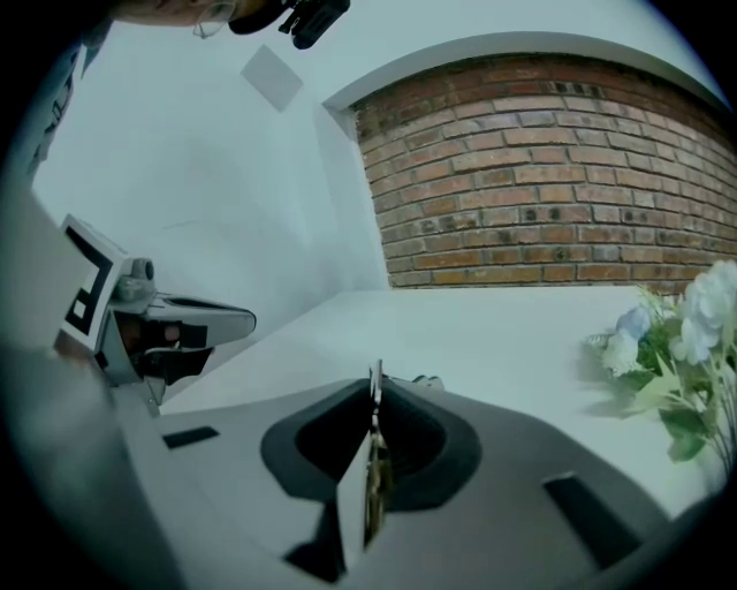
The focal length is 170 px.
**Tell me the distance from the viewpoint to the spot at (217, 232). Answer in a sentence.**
From where the picture was taken, the spot at (217, 232) is about 33.4 centimeters away.

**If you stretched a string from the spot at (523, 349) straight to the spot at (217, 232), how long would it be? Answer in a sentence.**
The spot at (523, 349) and the spot at (217, 232) sit about 62.9 centimeters from each other.

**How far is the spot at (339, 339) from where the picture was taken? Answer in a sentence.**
The spot at (339, 339) is at a depth of 29.3 centimeters.

